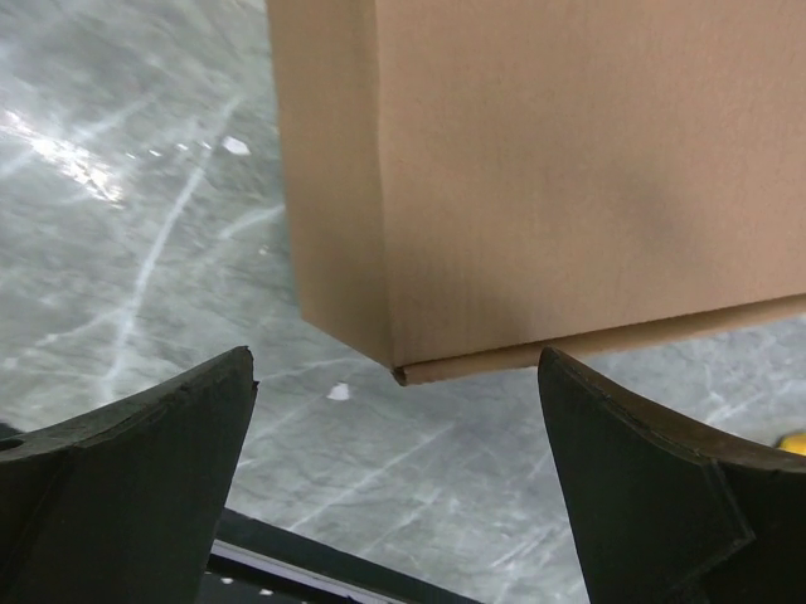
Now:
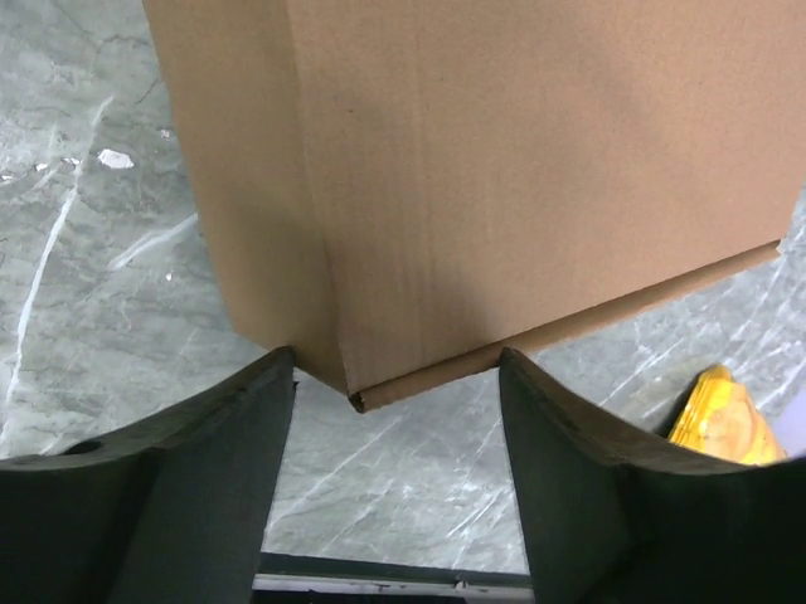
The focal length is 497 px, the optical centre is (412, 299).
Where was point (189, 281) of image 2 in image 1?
[278, 257]
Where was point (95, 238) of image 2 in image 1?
[210, 210]
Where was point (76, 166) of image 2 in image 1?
[206, 149]
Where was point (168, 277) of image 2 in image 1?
[261, 251]
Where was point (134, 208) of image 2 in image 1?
[243, 188]
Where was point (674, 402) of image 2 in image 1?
hidden
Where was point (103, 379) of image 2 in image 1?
[196, 335]
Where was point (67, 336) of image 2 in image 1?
[175, 292]
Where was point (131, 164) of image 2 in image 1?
[247, 151]
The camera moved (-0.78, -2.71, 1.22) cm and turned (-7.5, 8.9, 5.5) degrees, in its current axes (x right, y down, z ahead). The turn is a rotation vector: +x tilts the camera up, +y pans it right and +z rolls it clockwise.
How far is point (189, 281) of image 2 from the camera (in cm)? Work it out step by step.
In image 1: (278, 257)
Lens distortion: small
With the camera's turn undone = (278, 257) rotated by (7.5, -8.9, -5.5) degrees = (180, 204)
Parallax in y = 204 - 281 = -77 px
Pixels from centre = 204 - 299 = -95 px
Depth = (focal length × move down - pixels from centre × move ahead) / parallax = (497 × (-2.71) - (-95) × 1.22) / (-77) = (-1346.87 - (-115.9)) / (-77) = -1230.97 / (-77) = 16.0 cm
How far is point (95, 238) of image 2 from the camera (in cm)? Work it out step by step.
In image 1: (210, 210)
Lens distortion: small
With the camera's turn undone = (210, 210) rotated by (7.5, -8.9, -5.5) degrees = (93, 157)
Parallax in y = 157 - 238 = -81 px
Pixels from centre = 157 - 299 = -142 px
Depth = (focal length × move down - pixels from centre × move ahead) / parallax = (497 × (-2.71) - (-142) × 1.22) / (-81) = (-1346.87 - (-173.24)) / (-81) = -1173.63 / (-81) = 14.5 cm
